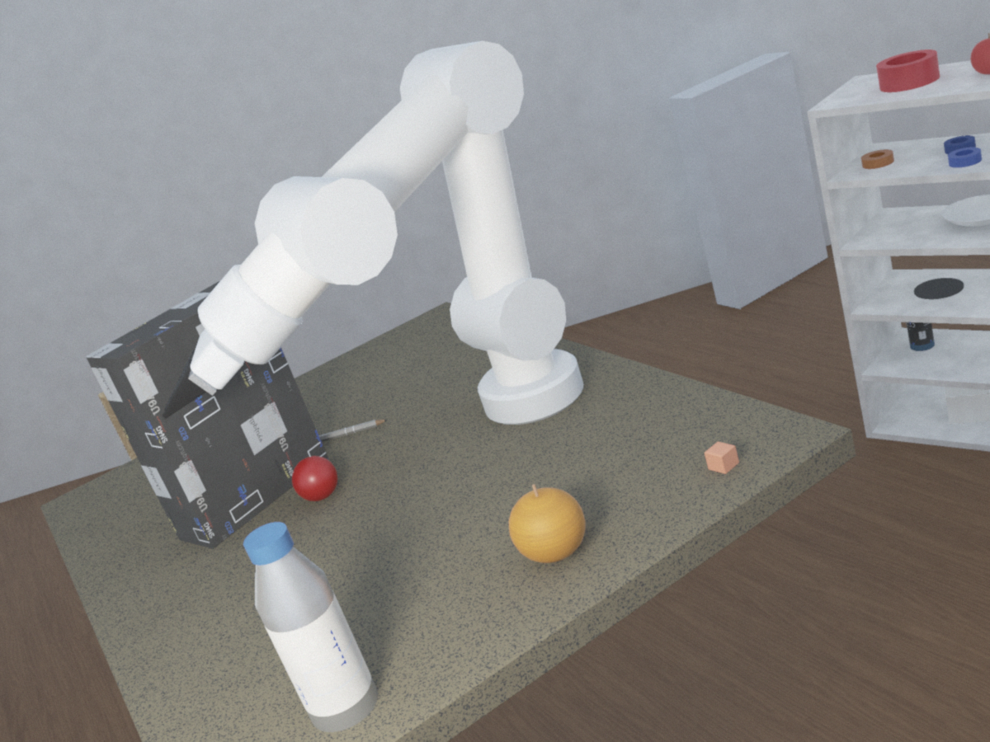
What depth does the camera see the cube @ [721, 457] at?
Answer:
85.7 cm
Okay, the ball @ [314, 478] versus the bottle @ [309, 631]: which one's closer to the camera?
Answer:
the bottle
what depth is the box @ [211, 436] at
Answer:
101.3 cm
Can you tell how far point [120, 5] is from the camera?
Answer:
303.3 cm
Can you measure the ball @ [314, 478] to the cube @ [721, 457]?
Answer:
40.1 cm
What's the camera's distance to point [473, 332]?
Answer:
105.0 cm
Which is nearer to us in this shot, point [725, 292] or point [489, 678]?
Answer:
point [489, 678]
